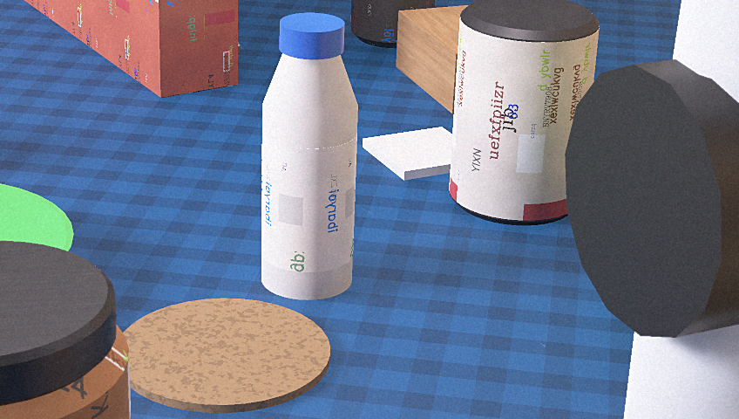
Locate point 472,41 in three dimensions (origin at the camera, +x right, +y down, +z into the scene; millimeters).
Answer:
(54, -88, 791)

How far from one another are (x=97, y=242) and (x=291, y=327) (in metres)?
0.14

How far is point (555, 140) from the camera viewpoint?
79.9 cm

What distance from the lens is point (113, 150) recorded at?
896mm

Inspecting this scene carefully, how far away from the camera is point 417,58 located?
1015mm

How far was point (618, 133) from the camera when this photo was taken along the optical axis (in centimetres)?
42.5

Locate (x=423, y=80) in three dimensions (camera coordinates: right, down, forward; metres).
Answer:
(0.036, -0.086, 1.011)

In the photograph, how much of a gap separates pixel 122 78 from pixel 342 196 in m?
0.34

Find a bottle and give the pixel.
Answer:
(308, 162)

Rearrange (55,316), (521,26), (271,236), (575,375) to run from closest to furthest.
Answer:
(55,316) → (575,375) → (271,236) → (521,26)

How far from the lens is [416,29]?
3.319ft

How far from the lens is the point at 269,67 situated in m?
1.04

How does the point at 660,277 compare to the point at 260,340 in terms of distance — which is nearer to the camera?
the point at 660,277

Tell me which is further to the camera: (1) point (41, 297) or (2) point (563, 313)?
(2) point (563, 313)

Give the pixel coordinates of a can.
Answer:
(518, 106)

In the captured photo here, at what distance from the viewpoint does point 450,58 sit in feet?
3.16

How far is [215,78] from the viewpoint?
99.5 centimetres

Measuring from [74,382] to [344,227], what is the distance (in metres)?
0.33

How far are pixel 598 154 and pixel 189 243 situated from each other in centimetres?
38.5
